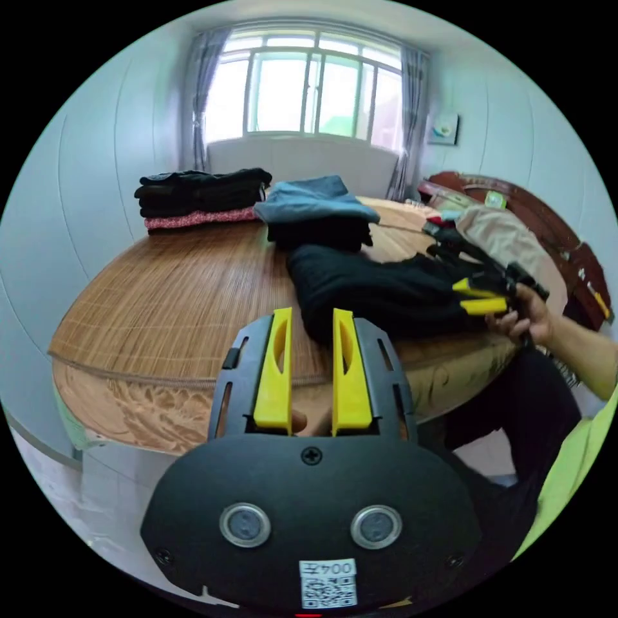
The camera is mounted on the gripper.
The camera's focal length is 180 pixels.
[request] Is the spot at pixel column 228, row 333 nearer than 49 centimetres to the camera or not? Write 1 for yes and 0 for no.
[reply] 1
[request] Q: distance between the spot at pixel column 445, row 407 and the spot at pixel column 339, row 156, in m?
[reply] approximately 2.708 metres
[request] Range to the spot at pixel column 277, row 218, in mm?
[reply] approximately 433 millimetres
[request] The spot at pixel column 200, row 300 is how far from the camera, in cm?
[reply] approximately 33.7 centimetres
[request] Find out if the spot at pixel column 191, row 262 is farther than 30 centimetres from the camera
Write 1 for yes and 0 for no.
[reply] 1
